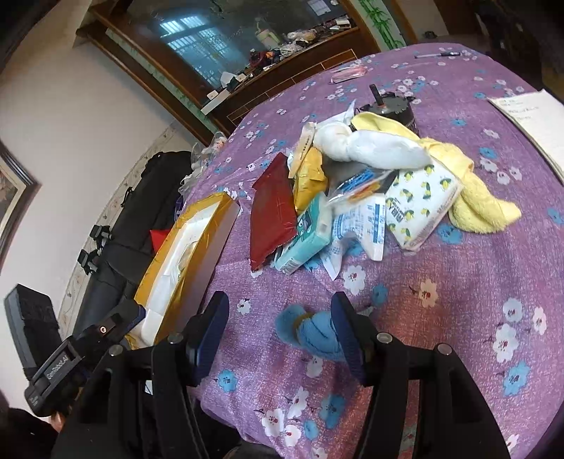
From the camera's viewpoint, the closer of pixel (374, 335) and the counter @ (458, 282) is pixel (374, 335).
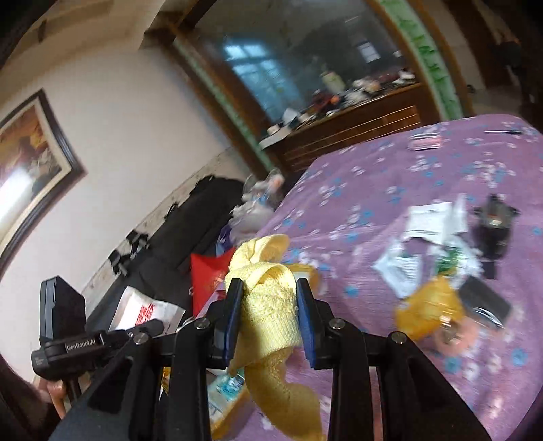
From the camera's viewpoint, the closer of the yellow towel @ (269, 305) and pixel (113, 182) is the yellow towel @ (269, 305).
